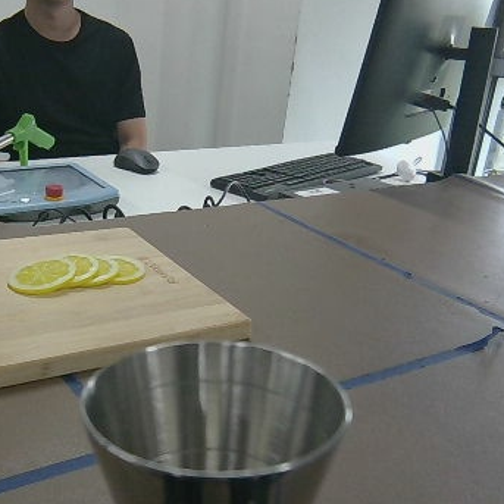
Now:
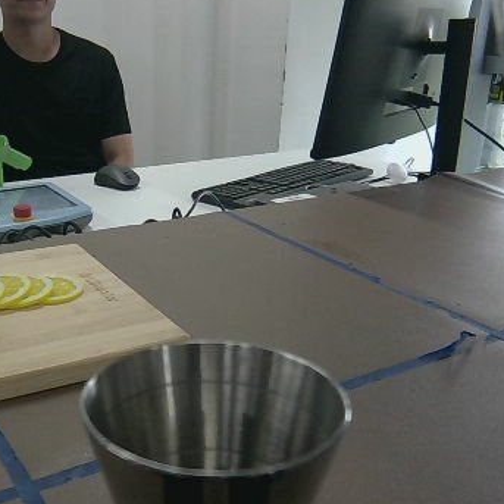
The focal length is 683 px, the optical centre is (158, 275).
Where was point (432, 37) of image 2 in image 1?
[454, 43]
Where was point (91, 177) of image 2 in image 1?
[112, 159]
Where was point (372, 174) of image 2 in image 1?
[381, 170]
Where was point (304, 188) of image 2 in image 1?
[322, 182]
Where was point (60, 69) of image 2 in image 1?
[80, 50]
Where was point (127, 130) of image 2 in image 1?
[141, 113]
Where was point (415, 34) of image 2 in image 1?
[438, 40]
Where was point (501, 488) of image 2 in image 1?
out of view
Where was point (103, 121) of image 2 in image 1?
[120, 103]
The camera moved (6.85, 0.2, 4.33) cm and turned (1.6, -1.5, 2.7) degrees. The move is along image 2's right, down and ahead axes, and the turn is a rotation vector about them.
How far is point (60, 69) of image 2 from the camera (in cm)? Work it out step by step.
Match in image 1: (80, 50)
Lens distortion: small
Without the rotation = (80, 50) rotated by (-1.6, 1.5, -2.7) degrees = (89, 75)
Disparity in x = 89 − 60 = 29 px
Pixels from centre = 89 − 158 = -69 px
Depth = (focal length × move right − pixels from centre × move ahead) / disparity = (683 × 6.85 − (-69) × 4.33) / 29 = (4678.55 − (-298.77)) / 29 = 4977.32 / 29 = 171.6 cm
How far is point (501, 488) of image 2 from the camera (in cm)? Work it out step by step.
Match in image 1: out of view, so can't triangulate
Depth by eye ≈ 37.2 cm
